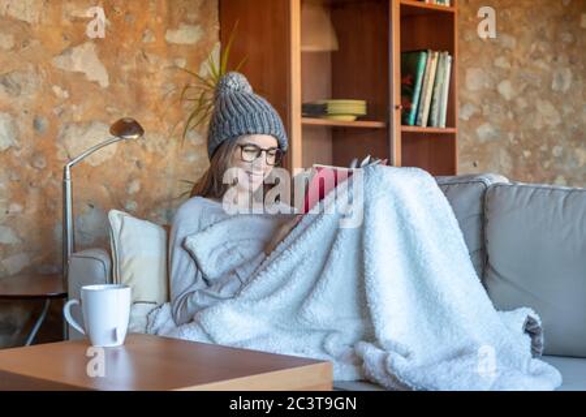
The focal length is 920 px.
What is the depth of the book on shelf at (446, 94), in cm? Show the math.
Edges: (449, 54), (441, 128)
Physical size ≈ 30.0 cm
Size in the image = √((449 - 441)² + (128 - 54)²) = 74 px
Depth = focal length · physical size / size in the image = 920 · 30.0 / 74 = 373.0 cm
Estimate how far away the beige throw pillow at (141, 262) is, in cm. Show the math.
Edges: (132, 215), (133, 302)
Physical size ≈ 21.0 cm
Size in the image = √((133 - 132)² + (302 - 215)²) = 87 px
Depth = focal length · physical size / size in the image = 920 · 21.0 / 87 = 222.1 cm
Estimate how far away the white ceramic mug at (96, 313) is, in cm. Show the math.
Edges: (63, 313), (130, 313)
Physical size ≈ 11.3 cm
Size in the image = 130 - 63 = 67 px
Depth = focal length · physical size / size in the image = 920 · 11.3 / 67 = 155.2 cm
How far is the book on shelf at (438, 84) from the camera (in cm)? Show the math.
Edges: (443, 53), (433, 126)
Physical size ≈ 29.8 cm
Size in the image = √((443 - 433)² + (126 - 53)²) = 74 px
Depth = focal length · physical size / size in the image = 920 · 29.8 / 74 = 370.5 cm
